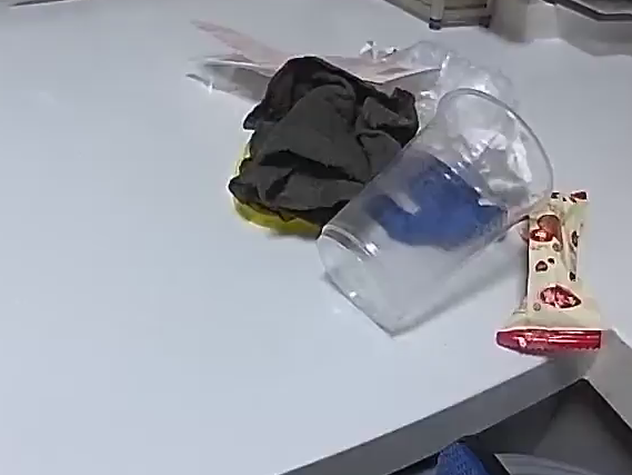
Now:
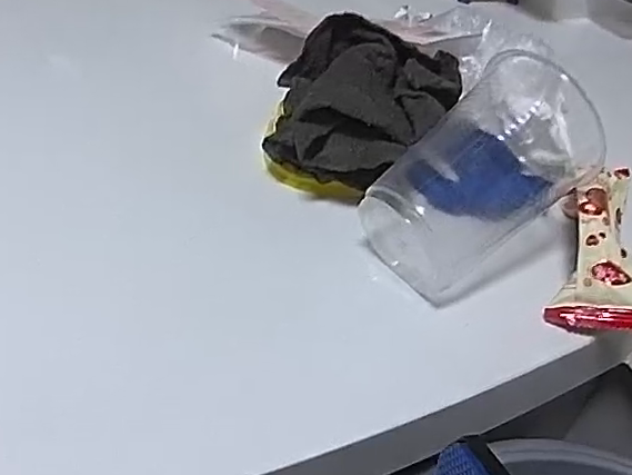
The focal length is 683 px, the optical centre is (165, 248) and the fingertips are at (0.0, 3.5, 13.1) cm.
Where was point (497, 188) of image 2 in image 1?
[452, 218]
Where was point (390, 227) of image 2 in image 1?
[347, 263]
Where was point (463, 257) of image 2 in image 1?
[417, 288]
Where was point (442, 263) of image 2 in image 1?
[396, 295]
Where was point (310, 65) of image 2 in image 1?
[274, 107]
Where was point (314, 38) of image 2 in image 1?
[277, 82]
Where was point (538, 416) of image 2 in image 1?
[504, 430]
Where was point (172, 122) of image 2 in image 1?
[147, 164]
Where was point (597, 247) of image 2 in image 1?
[546, 272]
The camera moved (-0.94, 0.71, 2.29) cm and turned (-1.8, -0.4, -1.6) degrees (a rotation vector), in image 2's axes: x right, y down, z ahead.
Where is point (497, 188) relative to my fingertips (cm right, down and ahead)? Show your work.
In image 1: (452, 218)
Lens distortion: too large to triangulate
Depth by eye ≈ 27.0 cm
Right of the camera ≈ 14.4 cm
Down from the camera ≈ -2.6 cm
From the fingertips = (right, down, depth) − fingertips = (14.4, -2.6, 27.0) − (0.0, 3.5, 13.1) = (14.4, -6.1, 13.9) cm
If I closed now, would that point be between the fingertips? no
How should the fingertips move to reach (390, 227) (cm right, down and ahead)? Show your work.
In image 1: (347, 263)
Lens distortion: too large to triangulate
Depth by eye ≈ 26.6 cm
Right of the camera ≈ 9.1 cm
Down from the camera ≈ -0.8 cm
From the fingertips = (right, down, depth) − fingertips = (9.1, -0.8, 26.6) − (0.0, 3.5, 13.1) = (9.1, -4.3, 13.5) cm
If I closed now, would that point be between the fingertips? no
